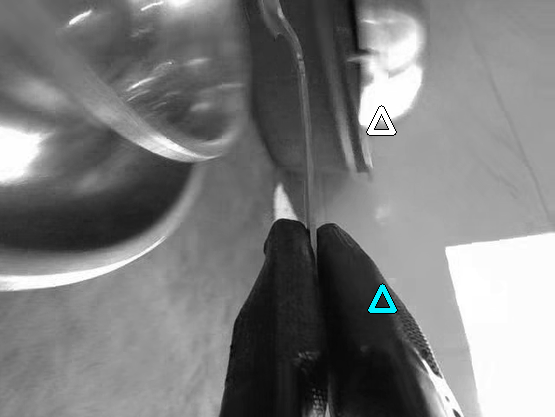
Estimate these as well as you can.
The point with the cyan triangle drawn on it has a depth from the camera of 6.5 centimeters.
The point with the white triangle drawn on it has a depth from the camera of 37.7 centimeters.
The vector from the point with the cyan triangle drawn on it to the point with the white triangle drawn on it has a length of 34.2 centimeters.
